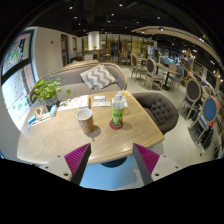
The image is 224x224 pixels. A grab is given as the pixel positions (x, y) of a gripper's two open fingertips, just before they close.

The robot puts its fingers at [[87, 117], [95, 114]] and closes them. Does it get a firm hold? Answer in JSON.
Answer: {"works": true}

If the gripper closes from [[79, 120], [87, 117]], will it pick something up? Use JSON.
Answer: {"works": false, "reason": "too_narrow"}

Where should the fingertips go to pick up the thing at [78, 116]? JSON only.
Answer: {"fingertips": [[78, 124], [94, 118]]}

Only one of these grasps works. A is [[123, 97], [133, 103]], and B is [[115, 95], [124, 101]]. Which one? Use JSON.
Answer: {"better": "B", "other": "misses"}

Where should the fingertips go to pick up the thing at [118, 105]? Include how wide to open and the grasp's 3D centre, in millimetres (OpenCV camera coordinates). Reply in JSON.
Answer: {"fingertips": [[110, 99], [126, 99]], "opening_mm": 80, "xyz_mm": [28, -61, 434]}

